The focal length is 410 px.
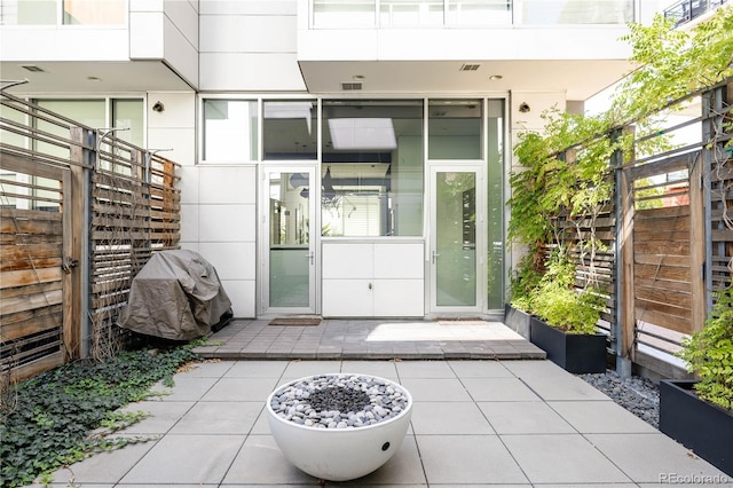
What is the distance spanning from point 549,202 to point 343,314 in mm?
3126

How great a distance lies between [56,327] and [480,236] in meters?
5.07

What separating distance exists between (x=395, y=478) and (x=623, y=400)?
2.21 meters

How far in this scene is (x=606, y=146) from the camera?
3807mm

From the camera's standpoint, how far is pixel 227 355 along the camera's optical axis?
4.22 metres

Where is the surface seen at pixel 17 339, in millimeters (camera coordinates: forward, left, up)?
(3193, 2747, -753)

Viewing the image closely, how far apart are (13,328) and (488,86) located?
5878 mm

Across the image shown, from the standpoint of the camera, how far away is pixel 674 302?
3.20m

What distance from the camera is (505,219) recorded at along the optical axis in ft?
19.4

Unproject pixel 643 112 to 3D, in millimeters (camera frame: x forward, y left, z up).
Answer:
(3398, -2319, 1099)

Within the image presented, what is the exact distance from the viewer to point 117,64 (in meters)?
4.98

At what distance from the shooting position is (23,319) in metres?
3.23

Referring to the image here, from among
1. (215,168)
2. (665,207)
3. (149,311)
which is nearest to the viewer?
(665,207)

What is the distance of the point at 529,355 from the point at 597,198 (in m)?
1.71

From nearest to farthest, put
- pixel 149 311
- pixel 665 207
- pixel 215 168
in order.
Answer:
pixel 665 207 < pixel 149 311 < pixel 215 168

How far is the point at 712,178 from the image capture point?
2785mm

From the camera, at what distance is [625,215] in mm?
3723

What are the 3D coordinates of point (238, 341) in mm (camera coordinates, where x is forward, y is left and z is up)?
(4637, 1460, -1120)

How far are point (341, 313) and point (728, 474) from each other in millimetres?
4387

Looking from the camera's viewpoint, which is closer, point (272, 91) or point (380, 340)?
point (380, 340)

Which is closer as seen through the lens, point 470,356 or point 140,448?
point 140,448

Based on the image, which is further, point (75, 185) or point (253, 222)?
point (253, 222)

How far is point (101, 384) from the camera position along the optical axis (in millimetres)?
3316
